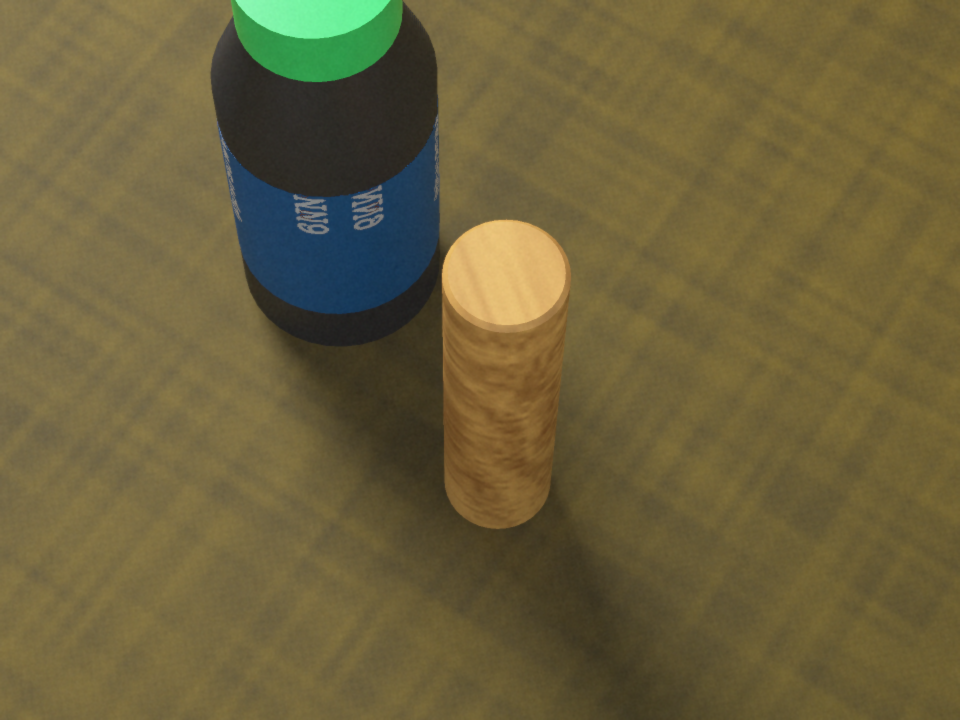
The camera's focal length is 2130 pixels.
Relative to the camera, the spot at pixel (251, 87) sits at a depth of 0.381 metres.
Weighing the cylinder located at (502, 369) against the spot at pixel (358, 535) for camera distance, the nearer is the cylinder located at (502, 369).
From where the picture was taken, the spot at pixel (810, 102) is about 0.480 metres away.
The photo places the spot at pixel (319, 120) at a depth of 0.380 metres.
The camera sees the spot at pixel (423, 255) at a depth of 0.436 metres.
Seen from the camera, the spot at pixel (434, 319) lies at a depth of 0.454 metres.
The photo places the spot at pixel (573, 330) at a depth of 0.453 metres.
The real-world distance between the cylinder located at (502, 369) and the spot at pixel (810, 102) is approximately 0.146 metres.
